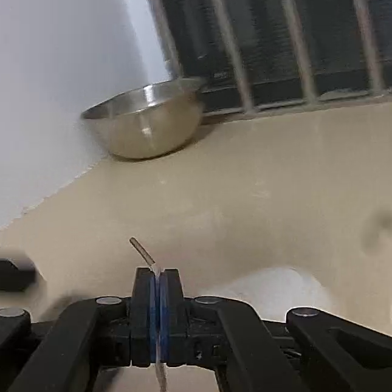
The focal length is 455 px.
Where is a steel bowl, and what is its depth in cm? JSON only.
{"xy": [145, 127], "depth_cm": 76.6}
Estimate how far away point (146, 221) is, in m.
0.548
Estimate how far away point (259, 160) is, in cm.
62.5
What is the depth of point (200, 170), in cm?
66.0
